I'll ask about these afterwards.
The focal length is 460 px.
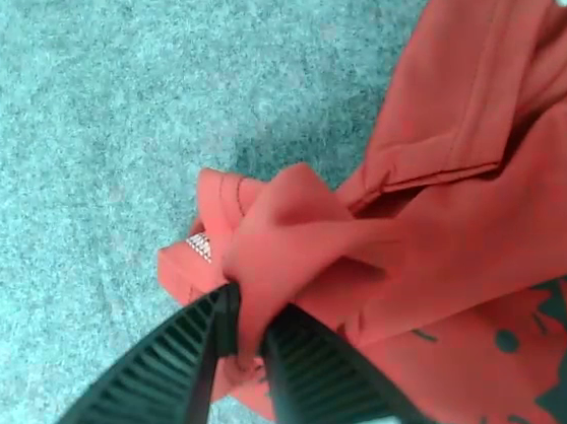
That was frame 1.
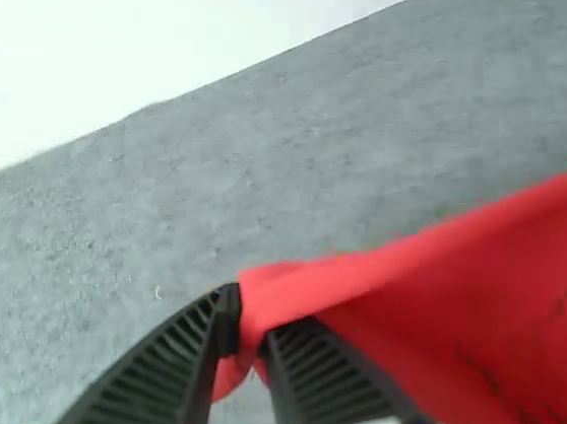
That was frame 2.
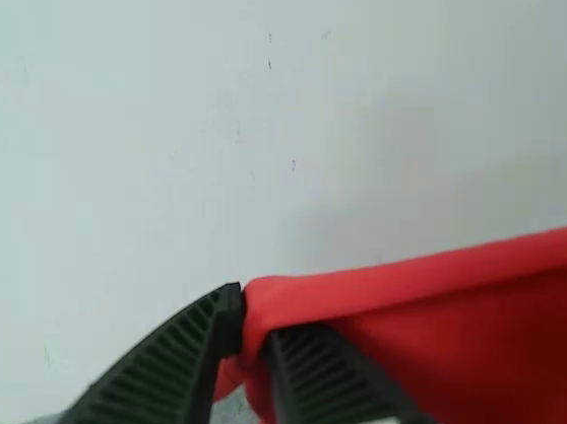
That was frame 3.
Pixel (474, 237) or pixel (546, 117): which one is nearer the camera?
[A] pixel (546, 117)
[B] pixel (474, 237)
A
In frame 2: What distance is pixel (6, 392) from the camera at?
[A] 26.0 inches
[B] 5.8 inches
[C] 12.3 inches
C
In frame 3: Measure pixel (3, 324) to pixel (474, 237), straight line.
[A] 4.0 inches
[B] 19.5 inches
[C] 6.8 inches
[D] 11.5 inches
D
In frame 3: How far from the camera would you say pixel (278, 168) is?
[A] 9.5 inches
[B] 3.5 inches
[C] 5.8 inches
A
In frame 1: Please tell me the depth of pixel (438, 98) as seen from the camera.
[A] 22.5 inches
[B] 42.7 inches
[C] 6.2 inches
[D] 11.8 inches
C
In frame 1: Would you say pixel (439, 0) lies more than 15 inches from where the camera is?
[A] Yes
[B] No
B
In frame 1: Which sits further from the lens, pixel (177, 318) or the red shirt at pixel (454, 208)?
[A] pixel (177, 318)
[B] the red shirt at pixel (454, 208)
B
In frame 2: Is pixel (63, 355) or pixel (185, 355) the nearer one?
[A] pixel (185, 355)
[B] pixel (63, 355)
A
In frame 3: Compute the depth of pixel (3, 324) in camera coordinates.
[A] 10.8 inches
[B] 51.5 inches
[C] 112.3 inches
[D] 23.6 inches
A
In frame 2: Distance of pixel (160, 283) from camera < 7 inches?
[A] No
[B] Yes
A
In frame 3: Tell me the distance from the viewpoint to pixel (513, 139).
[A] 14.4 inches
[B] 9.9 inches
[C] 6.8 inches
B
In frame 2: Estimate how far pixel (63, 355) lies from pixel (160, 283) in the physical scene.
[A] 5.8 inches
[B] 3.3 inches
B
